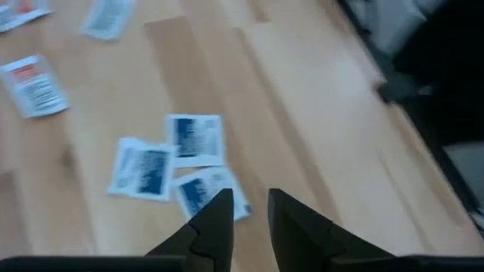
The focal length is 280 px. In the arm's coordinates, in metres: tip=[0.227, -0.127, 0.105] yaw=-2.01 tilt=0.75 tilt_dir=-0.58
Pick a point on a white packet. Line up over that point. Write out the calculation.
White packet: at (26, 75)
Where the gripper would land: (222, 236)
Gap right in the picture ≈ -0.171 m
Gap up in the picture ≈ 0.129 m
Picture right, in the arm's axes = (cos(yaw), sin(yaw)) = (cos(-2.01), sin(-2.01)) = (-0.425, -0.905)
Picture up, in the arm's axes = (-sin(yaw), cos(yaw)) = (0.905, -0.425)
Move = gap right × picture right + gap up × picture up = -0.171 × (-0.425, -0.905) + 0.129 × (0.905, -0.425) = (0.189, 0.100) m
New position = tip + move = (0.227, -0.127) + (0.189, 0.100) = (0.416, -0.027) m
Length of the move = √(0.189² + 0.100²) = 0.214 m
Lined up to begin with (within 0.02 m)? 0.214 ≥ 0.02, so no
